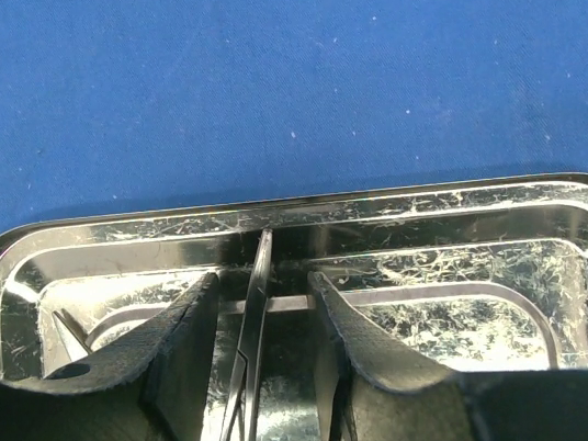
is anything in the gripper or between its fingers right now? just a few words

slim silver tool between the fingers

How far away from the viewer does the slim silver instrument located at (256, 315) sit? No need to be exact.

6 inches.

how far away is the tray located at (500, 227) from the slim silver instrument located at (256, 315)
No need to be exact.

4 inches.

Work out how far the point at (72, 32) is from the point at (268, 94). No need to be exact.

3 inches.

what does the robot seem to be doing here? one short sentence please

it seems to be picking up a slim metal instrument from a shiny metal tray.

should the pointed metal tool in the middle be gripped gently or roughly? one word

gently

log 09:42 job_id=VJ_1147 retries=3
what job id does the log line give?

VJ_1147

